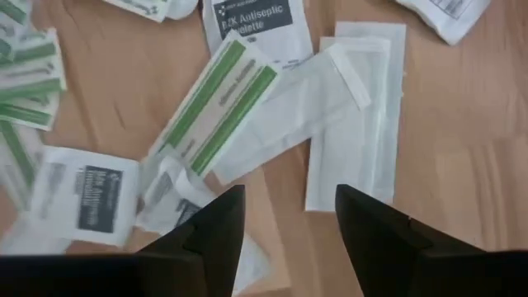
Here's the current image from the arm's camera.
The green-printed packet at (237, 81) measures 3.4 centimeters across.
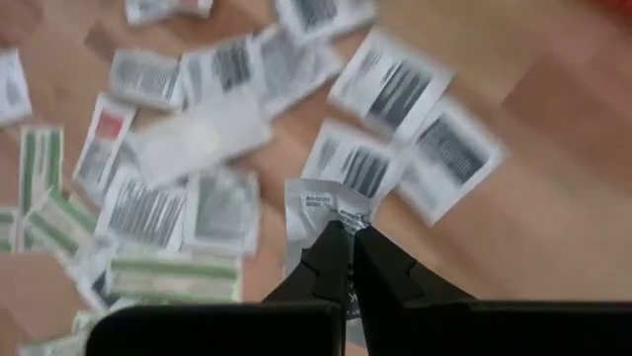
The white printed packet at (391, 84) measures 5.6 centimeters across.
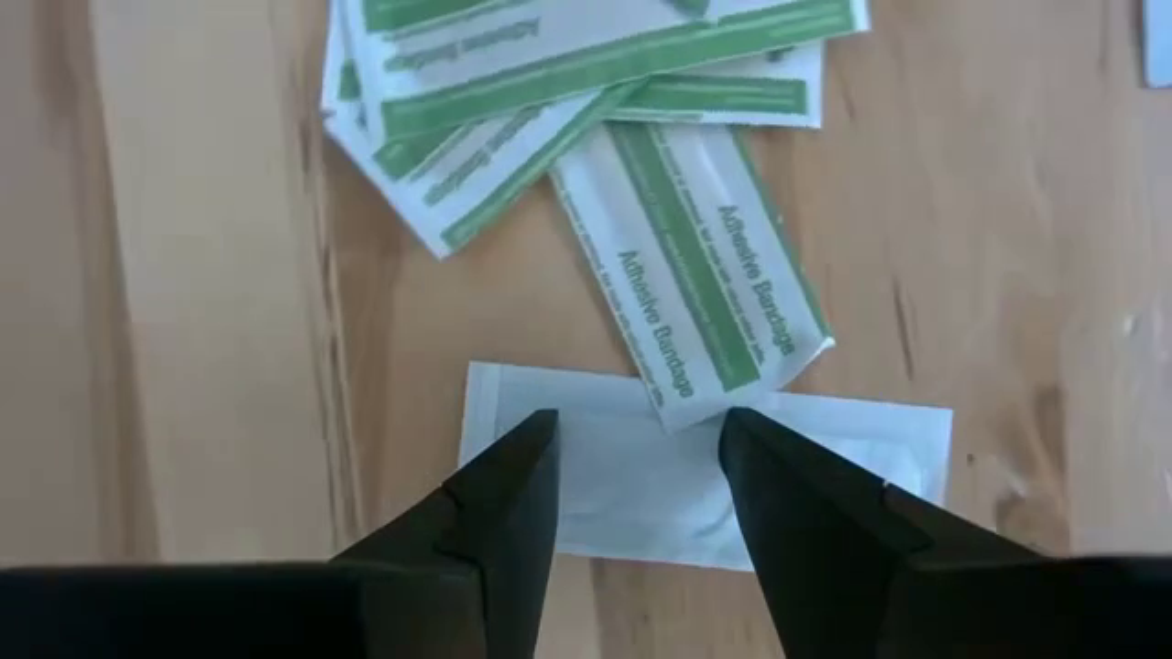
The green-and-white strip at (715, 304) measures 3.3 centimeters across.
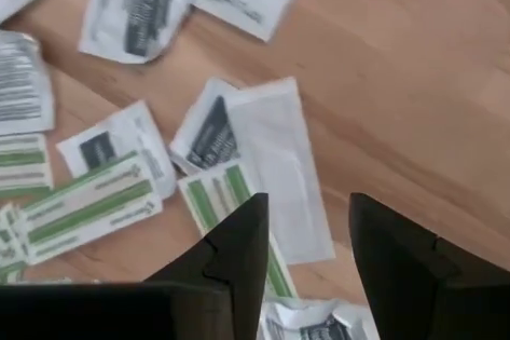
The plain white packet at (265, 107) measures 2.9 centimeters across.
